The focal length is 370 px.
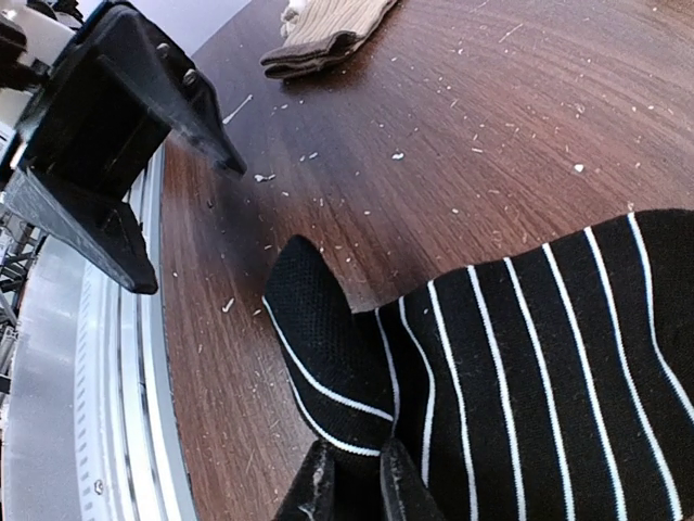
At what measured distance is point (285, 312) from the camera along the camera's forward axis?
90 millimetres

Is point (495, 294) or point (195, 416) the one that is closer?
point (495, 294)

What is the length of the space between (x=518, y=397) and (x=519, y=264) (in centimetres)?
3.8

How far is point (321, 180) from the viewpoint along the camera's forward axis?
166 mm

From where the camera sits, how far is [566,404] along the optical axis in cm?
7.3

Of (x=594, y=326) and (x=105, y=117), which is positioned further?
(x=105, y=117)

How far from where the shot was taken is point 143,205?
0.943 ft

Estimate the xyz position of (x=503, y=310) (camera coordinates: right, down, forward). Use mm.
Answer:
(41, 14, 92)

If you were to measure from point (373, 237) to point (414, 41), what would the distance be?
0.12 metres

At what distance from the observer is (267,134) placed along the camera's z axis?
0.21m

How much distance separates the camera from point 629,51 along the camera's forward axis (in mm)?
105

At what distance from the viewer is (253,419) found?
13.0cm

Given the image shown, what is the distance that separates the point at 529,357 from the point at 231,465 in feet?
0.38

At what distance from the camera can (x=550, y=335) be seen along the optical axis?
83mm

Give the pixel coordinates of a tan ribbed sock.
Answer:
(326, 33)

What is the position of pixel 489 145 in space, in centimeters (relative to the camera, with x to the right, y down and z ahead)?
(5.1, -4.1, 12.5)

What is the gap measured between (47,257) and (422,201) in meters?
0.69

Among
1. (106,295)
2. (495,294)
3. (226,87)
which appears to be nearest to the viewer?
(495,294)
